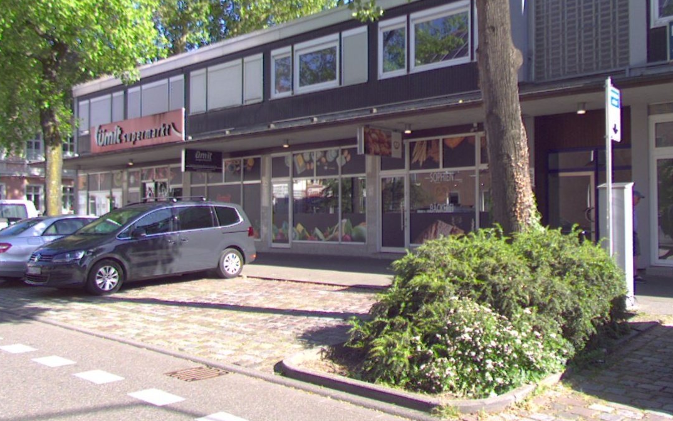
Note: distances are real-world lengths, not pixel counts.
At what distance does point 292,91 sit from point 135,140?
242 inches

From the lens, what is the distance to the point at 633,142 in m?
13.2

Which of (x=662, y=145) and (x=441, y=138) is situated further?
(x=441, y=138)

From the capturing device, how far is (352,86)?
17.9 metres

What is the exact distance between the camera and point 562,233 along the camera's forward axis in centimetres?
657

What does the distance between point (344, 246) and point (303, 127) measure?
3812 millimetres

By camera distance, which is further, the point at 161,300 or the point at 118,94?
the point at 118,94

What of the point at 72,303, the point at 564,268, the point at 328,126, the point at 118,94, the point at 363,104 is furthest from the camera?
the point at 118,94

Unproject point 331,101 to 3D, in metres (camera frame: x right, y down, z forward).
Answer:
(-0.13, -3.16, 18.63)

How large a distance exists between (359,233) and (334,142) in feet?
9.06

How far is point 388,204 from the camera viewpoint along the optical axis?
56.4ft

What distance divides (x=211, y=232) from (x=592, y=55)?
908 cm

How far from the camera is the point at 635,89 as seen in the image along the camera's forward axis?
427 inches

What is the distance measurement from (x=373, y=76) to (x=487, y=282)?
12.1m

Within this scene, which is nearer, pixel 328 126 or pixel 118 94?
pixel 328 126

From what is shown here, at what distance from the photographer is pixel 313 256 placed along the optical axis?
62.0 ft

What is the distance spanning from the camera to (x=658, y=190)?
12432 mm

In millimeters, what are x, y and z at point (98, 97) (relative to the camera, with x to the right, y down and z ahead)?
(-10674, -4948, 28553)

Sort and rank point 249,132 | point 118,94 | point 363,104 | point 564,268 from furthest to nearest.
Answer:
point 118,94, point 249,132, point 363,104, point 564,268

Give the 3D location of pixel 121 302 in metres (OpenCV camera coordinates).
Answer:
(-3.78, 1.57, 11.28)

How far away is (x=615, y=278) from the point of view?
6137 mm

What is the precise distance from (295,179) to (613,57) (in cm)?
998

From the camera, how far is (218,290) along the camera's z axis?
40.4ft
